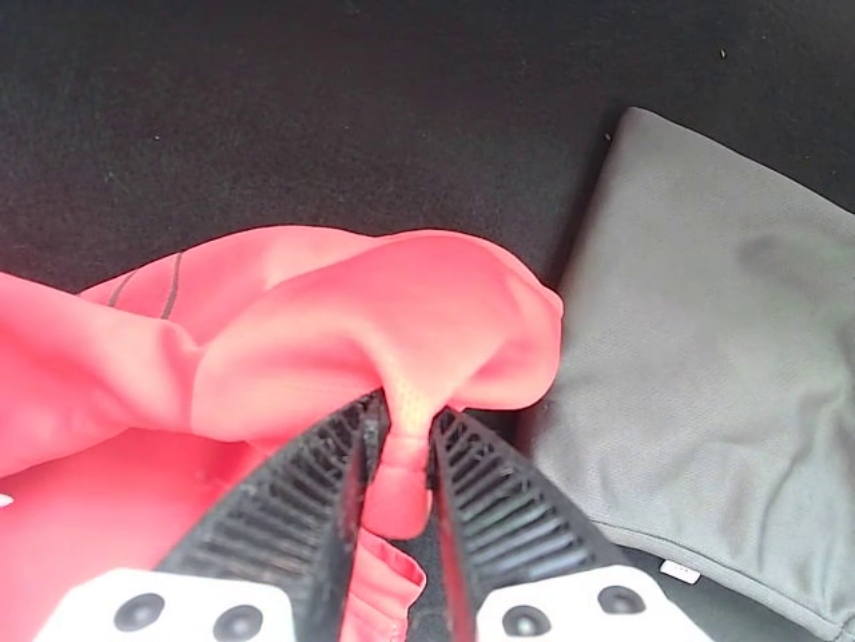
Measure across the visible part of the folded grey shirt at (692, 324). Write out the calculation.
True size ≈ 16.3 cm
Edge pixels: (692, 133), (692, 567)
Size in pixels = 567 − 133 = 434 px
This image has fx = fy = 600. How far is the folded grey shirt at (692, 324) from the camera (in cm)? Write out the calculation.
Distance from the camera = focal length × true size / size in pixels = 600 × 16.3 / 434 = 22.5 cm
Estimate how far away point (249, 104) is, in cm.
23.2
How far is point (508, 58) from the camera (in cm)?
24.4
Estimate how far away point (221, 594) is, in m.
0.075
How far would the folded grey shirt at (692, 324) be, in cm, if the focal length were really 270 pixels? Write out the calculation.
Distance from the camera = focal length × true size / size in pixels = 270 × 16.3 / 434 = 10.1 cm
